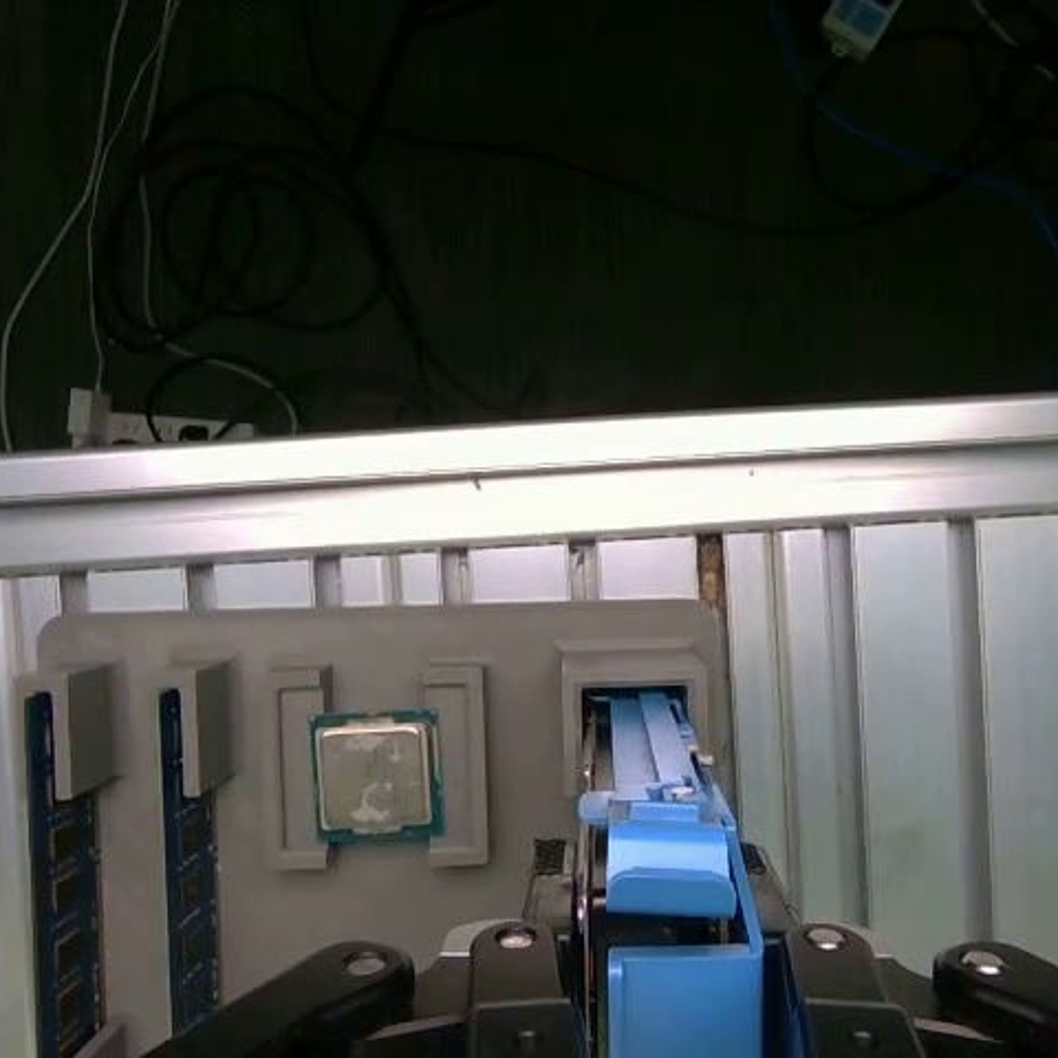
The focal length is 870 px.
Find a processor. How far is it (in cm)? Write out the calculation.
Pixel: (375, 776)
Opposite edges: (314, 780), (440, 774)
Span in the image = √((440 − 314)² + (780 − 774)²) = 126 px
Physical span ≈ 3.6 cm
Distance = focal length × physical span / span in the image = 870 × 3.6 / 126 = 24.9 cm
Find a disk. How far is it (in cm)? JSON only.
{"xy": [646, 739], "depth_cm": 19.4}
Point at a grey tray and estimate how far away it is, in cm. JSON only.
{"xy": [497, 644], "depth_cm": 26.5}
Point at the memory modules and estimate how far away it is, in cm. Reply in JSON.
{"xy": [47, 882], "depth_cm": 24.1}
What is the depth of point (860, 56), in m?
1.097
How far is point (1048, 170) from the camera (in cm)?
110.7
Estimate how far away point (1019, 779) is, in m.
0.278
